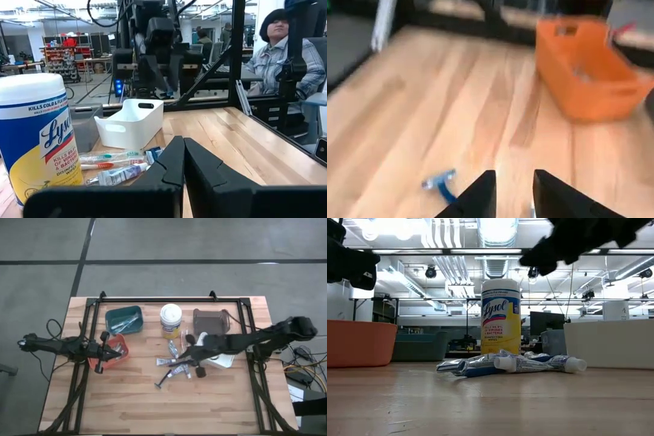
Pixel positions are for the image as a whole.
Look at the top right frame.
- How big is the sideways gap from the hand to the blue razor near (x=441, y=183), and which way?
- 7.1 centimeters to the left
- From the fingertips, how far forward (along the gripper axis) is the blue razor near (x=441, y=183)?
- 16.6 centimeters
